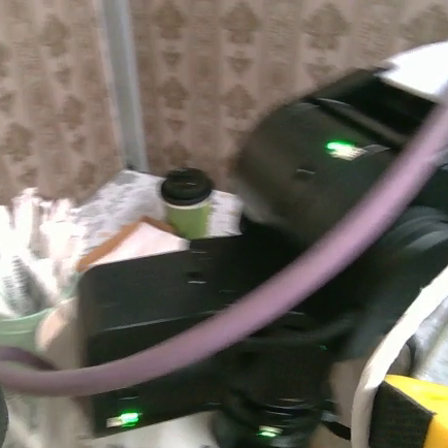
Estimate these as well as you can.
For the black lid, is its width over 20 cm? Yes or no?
No
